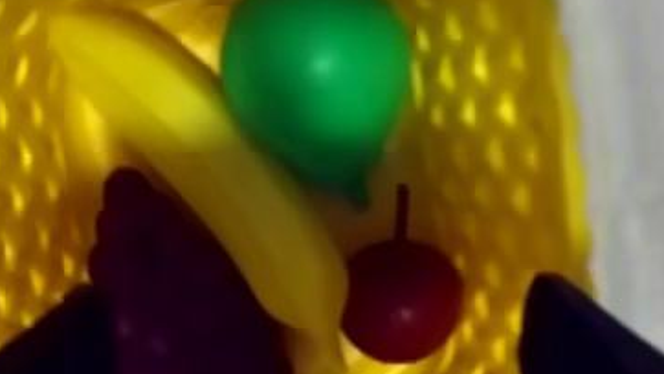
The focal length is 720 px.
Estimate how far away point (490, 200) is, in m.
0.24
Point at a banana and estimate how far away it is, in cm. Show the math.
Position in the image: (197, 167)
Edges: (85, 12), (341, 307)
Span in the image = √((341 − 85)² + (307 − 12)²) = 391 px
Actual span ≈ 13.4 cm
Depth = focal length × actual span ÷ span in the image = 720 × 13.4 ÷ 391 = 24.7 cm
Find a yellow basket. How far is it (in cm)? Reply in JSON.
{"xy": [521, 131], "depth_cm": 21.3}
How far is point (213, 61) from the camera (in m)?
0.26
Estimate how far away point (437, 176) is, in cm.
26.6
